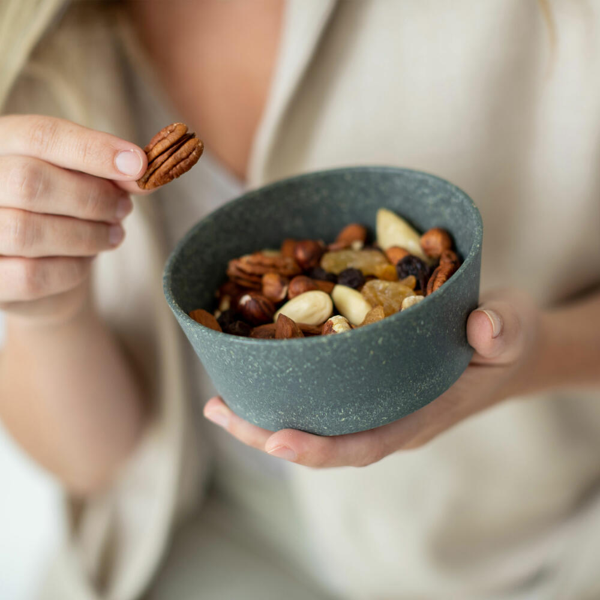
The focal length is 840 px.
Prompt: Tell me the distance from the camera to the hazelnut located at (255, 308).
[1] 66.4 cm [2] 120.8 cm [3] 219.6 cm [4] 36.6 cm
Response: 4

Prompt: Where along the depth axis is the dark raisin located at (414, 270), counting from the camera?
[1] 25.6 cm [2] 36.8 cm
Response: 2

Prompt: is the camera less than 20 cm away from the pecan half located at (258, 267)
[1] No [2] Yes
Response: 1

Prompt: Does the teal speckled bowl lie beyond 10 cm of the camera?
[1] Yes [2] No
Response: 1

Prompt: For this image, is the camera closer to the spot at pixel (575, 209) or not, when compared with the spot at pixel (177, 261)?
[1] Yes [2] No
Response: 2

Prompt: Give me the depth of the spot at pixel (405, 132).
[1] 48.1 cm [2] 103.6 cm
Response: 1

Prompt: If I drew a straight line from the teal speckled bowl located at (344, 359) to the spot at pixel (386, 35), how long would it be?
[1] 23.0 cm [2] 12.0 cm
Response: 1

